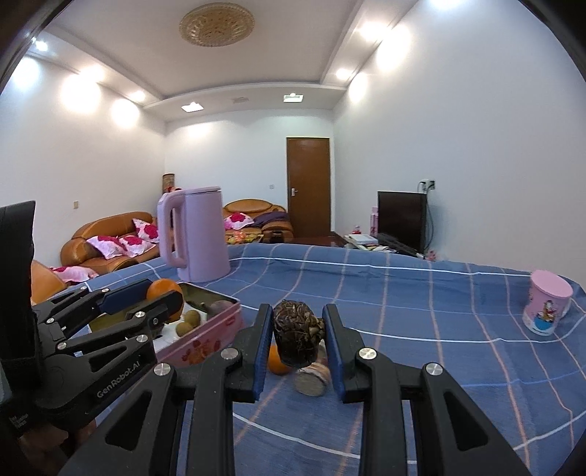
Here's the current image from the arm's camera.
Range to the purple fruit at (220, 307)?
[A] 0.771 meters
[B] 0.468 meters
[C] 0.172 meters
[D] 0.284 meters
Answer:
[D] 0.284 meters
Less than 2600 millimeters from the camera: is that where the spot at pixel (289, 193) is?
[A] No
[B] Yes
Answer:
[A] No
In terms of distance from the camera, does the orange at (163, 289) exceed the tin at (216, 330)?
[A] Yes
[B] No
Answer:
[B] No
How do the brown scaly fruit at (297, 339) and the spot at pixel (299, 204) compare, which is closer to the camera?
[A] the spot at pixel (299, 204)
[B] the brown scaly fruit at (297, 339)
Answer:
[B] the brown scaly fruit at (297, 339)
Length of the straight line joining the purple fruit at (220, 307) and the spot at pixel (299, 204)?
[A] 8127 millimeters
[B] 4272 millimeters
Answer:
[B] 4272 millimeters
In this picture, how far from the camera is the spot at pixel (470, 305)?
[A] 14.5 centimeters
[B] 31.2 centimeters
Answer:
[B] 31.2 centimeters
